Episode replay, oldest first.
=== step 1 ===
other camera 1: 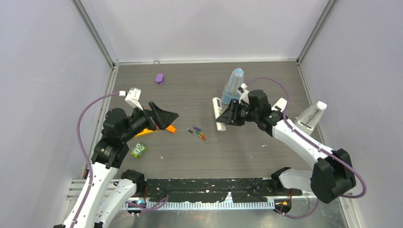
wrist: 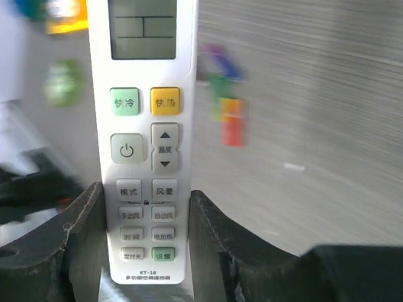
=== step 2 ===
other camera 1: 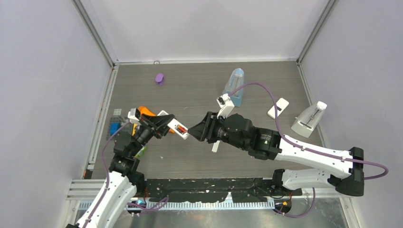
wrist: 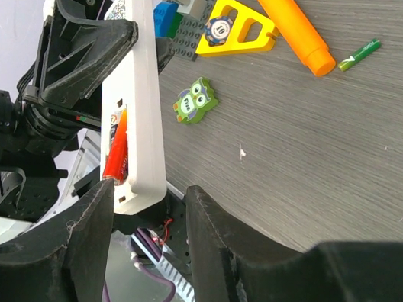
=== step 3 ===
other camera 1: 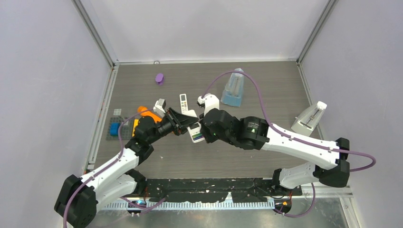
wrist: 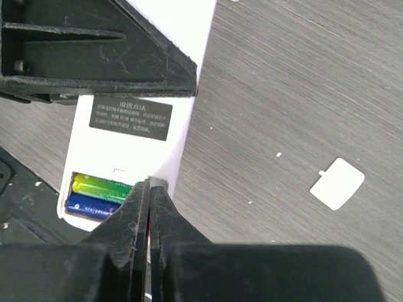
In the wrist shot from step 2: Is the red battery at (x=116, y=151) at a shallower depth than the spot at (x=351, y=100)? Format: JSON {"answer": true}
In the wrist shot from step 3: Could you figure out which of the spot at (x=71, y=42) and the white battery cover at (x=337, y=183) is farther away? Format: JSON {"answer": "white battery cover at (x=337, y=183)"}
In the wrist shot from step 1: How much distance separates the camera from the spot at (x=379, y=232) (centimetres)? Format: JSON {"answer_cm": 24.0}
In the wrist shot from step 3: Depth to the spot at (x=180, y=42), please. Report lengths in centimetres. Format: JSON {"answer_cm": 14.4}
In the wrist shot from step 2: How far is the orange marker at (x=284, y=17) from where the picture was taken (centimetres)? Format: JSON {"answer_cm": 41.7}
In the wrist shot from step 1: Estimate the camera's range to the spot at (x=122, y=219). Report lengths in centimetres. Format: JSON {"answer_cm": 13.2}
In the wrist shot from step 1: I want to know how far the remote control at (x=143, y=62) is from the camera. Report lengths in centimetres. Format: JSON {"answer_cm": 10.6}
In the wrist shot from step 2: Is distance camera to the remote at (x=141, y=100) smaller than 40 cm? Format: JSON {"answer": true}
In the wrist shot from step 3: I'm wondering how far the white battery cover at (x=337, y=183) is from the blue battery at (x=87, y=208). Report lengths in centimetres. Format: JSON {"answer_cm": 30.2}
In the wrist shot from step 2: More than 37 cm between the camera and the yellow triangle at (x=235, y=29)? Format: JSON {"answer": true}
